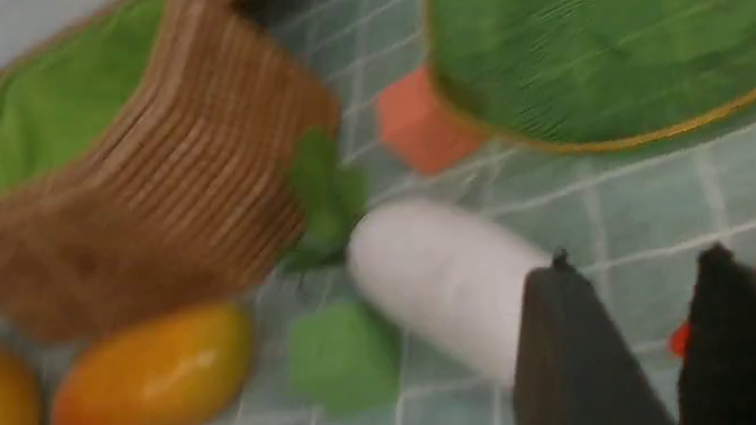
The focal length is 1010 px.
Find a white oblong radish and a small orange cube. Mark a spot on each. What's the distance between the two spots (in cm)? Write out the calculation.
White oblong radish: pixel (439, 265), depth ≈ 38.7 cm
Small orange cube: pixel (424, 132), depth ≈ 48.9 cm
Offset across the image ≈ 4.8 cm
Depth offset = 48.9 − 38.7 = 10.2 cm
Total distance = √(offset across the image² + depth offset²) = √(4.8² + 10.2²) = 11.3 cm
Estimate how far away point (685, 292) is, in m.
0.368
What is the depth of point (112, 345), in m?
0.525
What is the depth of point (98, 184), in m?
0.504
